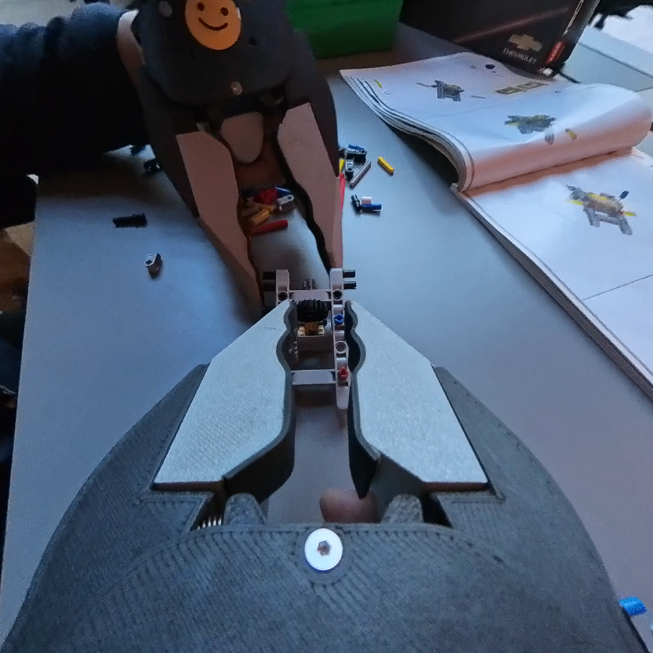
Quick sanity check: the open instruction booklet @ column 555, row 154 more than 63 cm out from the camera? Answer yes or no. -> no
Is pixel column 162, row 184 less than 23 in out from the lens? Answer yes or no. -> yes
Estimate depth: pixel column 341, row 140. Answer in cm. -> approximately 32.2 cm
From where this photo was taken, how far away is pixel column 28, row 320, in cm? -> approximately 20.4 cm
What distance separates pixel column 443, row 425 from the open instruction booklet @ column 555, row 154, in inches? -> approximately 12.1 in
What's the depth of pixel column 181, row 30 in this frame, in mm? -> approximately 153 mm
